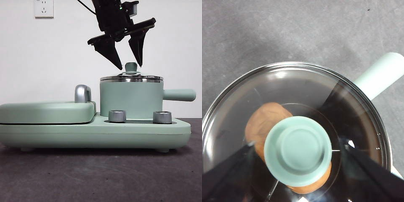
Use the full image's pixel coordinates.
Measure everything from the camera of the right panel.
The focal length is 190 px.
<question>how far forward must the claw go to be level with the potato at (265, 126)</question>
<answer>4.3 centimeters in the pointing direction.</answer>
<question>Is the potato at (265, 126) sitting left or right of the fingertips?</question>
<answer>Left for the potato at (265, 126).</answer>
